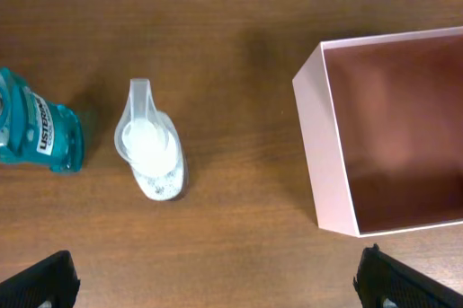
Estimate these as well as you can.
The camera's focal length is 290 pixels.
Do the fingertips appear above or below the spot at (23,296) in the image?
above
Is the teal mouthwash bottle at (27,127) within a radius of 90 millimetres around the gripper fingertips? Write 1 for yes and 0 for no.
0
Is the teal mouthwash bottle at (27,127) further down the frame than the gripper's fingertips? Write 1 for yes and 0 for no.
0
